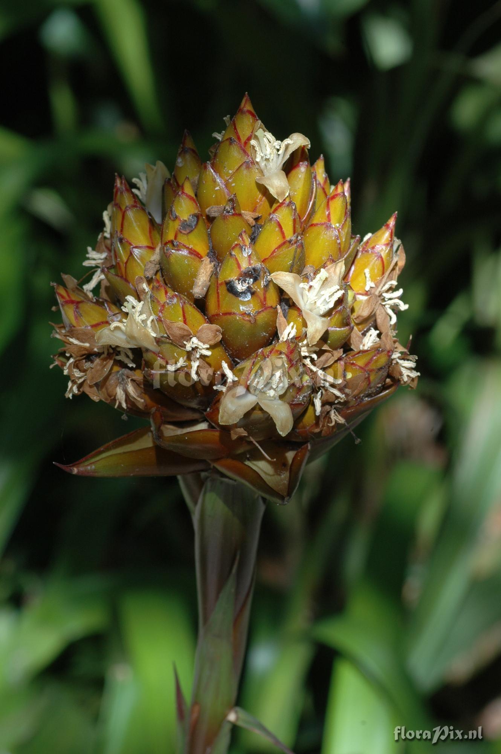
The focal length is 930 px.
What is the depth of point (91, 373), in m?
0.165
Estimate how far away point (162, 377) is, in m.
0.159
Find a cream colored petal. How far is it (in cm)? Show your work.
Location: (155, 188)
Edge pixels: (156, 221), (157, 160)
Apparent size = sqrt((157 - 156)^2 + (221 - 160)^2) = 61 px
Real size ≈ 1.2 cm
Depth = focal length * real size / apparent size = 930 * 1.2 / 61 = 18.3 cm
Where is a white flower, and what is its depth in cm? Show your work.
Location: (314, 295)
Edge pixels: (315, 342), (318, 270)
Apparent size = sqrt((318 - 315)^2 + (342 - 270)^2) = 72 px
Real size ≈ 1.2 cm
Depth = focal length * real size / apparent size = 930 * 1.2 / 72 = 15.5 cm
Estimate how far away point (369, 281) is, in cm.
17.0
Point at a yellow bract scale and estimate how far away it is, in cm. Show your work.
Location: (243, 301)
Edge pixels: (240, 236), (246, 356)
Apparent size = sqrt((246 - 240)^2 + (356 - 236)^2) = 120 px
Real size ≈ 2.0 cm
Depth = focal length * real size / apparent size = 930 * 2.0 / 120 = 15.5 cm
